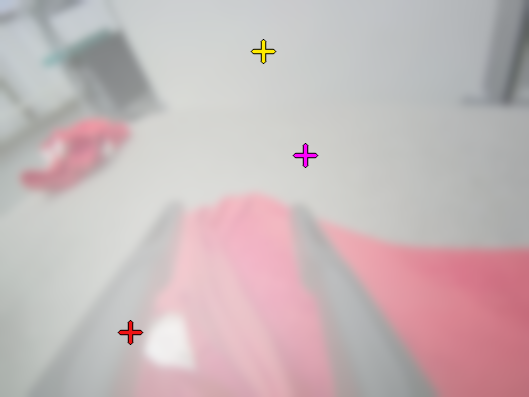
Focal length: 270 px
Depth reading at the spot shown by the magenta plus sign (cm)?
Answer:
26.8
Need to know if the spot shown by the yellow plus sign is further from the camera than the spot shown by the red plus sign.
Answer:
Yes
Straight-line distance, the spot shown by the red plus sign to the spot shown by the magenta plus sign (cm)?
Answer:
23.3
